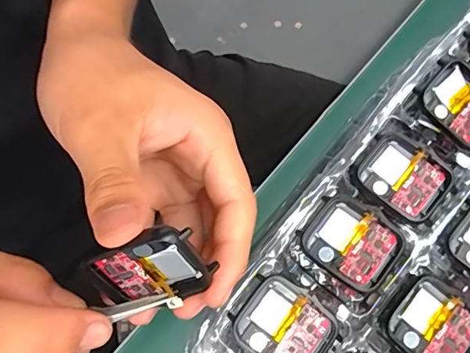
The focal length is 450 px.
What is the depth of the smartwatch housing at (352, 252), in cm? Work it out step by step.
Edge pixels: (311, 216), (388, 267)
True span ≈ 4.5 cm
Apparent span = sqrt((388 - 311)^2 + (267 - 216)^2) = 92 px
Distance = focal length * true span / apparent span = 450 * 4.5 / 92 = 22.0 cm
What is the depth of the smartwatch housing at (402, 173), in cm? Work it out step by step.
Edge pixels: (370, 152), (436, 200)
True span ≈ 4.2 cm
Apparent span = sqrt((436 - 370)^2 + (200 - 152)^2) = 82 px
Distance = focal length * true span / apparent span = 450 * 4.2 / 82 = 23.0 cm
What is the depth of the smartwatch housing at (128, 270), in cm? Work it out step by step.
Edge pixels: (86, 266), (218, 266)
True span ≈ 5.2 cm
Apparent span = 218 - 86 = 132 px
Distance = focal length * true span / apparent span = 450 * 5.2 / 132 = 17.7 cm
